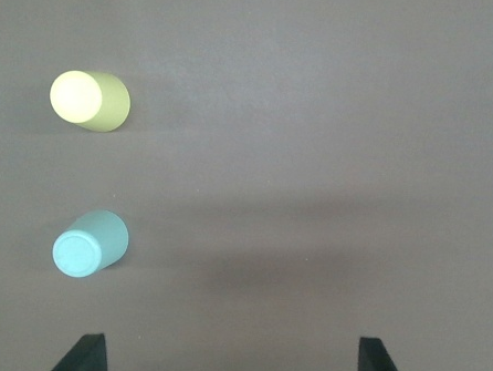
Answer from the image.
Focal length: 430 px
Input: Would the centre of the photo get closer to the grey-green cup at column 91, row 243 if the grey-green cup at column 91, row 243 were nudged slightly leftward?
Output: no
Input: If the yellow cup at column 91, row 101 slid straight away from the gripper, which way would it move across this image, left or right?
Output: left
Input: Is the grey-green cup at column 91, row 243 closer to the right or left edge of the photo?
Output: left
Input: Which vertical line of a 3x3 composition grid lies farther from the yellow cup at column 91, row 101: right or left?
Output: right
